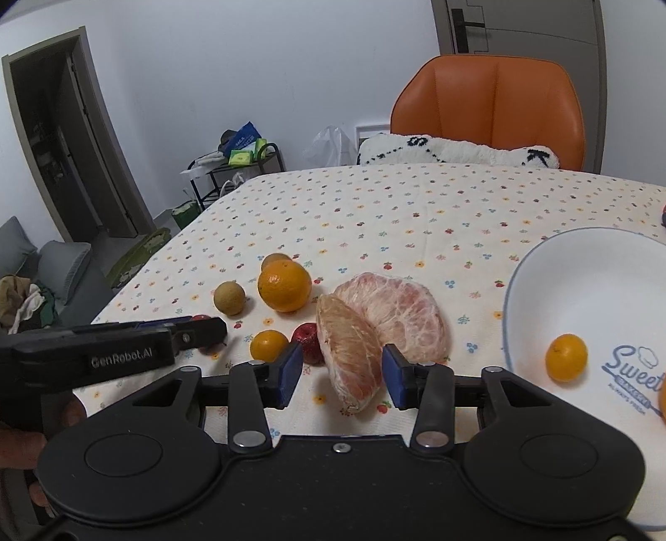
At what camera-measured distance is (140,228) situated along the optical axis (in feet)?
8.013

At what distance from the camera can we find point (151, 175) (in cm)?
232.5

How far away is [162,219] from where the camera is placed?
97.21 inches

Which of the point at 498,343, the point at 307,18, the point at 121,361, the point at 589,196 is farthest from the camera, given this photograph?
the point at 307,18

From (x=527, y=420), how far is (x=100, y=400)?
28.3cm

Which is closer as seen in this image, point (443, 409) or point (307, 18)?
point (443, 409)

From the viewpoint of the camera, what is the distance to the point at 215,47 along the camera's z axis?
146.5 cm

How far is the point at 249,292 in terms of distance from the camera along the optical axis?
260 mm

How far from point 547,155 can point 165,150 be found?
251.8 centimetres

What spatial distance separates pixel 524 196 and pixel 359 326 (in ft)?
0.840

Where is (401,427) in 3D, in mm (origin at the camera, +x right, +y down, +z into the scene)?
(35, 80, 143)

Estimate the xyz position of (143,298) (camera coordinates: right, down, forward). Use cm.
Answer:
(-20.5, 2.9, 29.2)

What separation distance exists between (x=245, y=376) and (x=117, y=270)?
2631mm

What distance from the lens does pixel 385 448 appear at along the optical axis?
0.179 ft

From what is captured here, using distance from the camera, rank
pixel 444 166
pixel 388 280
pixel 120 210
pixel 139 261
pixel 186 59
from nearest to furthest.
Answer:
pixel 388 280 < pixel 444 166 < pixel 186 59 < pixel 139 261 < pixel 120 210

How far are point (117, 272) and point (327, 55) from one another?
2144 millimetres

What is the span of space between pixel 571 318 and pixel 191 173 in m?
2.070

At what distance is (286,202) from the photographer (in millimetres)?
395

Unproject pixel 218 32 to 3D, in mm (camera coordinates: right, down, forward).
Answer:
(-711, -1447, 1395)

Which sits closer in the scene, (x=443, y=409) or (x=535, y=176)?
(x=443, y=409)

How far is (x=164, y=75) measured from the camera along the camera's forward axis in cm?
167.0

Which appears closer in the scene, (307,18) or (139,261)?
(307,18)

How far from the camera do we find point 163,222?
8.086 ft
